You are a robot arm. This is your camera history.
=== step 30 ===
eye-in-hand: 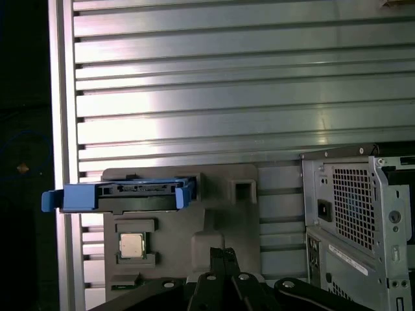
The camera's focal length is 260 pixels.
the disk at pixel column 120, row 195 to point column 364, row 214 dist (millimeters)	220
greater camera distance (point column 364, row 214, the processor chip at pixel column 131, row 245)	processor chip at pixel column 131, row 245
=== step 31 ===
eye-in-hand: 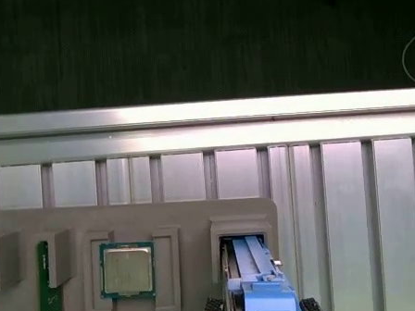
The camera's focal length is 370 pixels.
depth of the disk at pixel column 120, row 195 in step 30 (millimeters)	212
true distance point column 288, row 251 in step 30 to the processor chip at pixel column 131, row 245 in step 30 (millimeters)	217
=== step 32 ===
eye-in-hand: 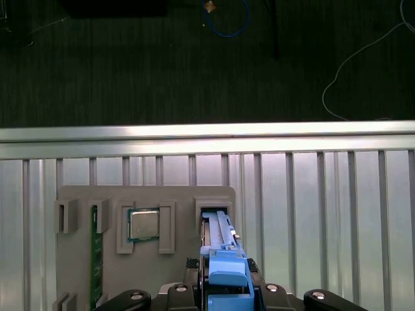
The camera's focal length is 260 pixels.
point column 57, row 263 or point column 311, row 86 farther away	point column 311, row 86
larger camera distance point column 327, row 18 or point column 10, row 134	point column 327, row 18
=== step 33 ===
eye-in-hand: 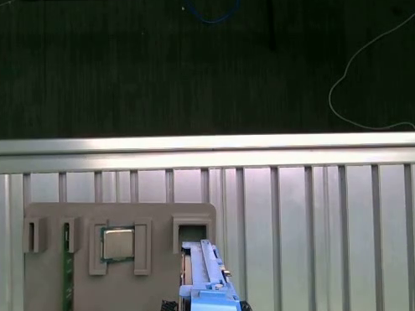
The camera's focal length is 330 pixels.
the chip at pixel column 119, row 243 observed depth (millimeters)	343
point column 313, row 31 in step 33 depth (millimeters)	1279
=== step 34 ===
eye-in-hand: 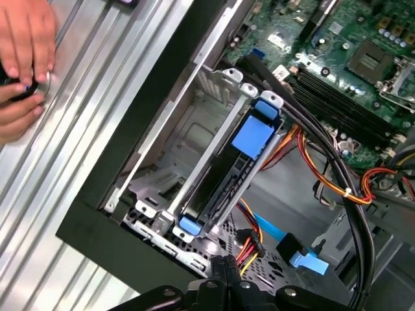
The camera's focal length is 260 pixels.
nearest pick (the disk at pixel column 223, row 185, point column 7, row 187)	disk at pixel column 223, row 185
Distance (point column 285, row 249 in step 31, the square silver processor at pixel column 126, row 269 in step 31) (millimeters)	113
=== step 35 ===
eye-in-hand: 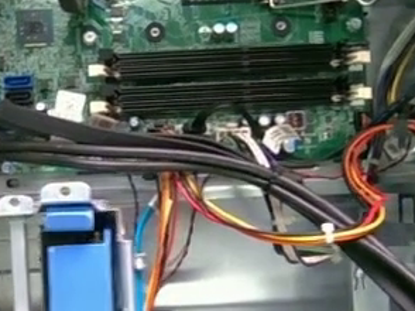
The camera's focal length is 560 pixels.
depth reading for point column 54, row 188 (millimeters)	188
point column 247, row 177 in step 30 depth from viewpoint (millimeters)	360
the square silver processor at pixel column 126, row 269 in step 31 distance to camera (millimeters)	252
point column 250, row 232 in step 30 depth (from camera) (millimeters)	357
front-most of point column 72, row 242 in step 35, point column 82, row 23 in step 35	point column 72, row 242 in step 35
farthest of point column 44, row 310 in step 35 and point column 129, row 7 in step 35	point column 129, row 7 in step 35
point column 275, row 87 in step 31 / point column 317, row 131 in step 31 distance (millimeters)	840
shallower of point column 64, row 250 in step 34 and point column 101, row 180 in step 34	point column 101, row 180 in step 34
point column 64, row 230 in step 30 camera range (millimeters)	366
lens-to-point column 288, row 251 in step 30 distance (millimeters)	359
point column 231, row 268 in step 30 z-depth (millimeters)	129
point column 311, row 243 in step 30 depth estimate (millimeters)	339
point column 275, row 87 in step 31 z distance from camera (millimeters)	1081
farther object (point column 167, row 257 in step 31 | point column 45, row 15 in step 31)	point column 45, row 15 in step 31
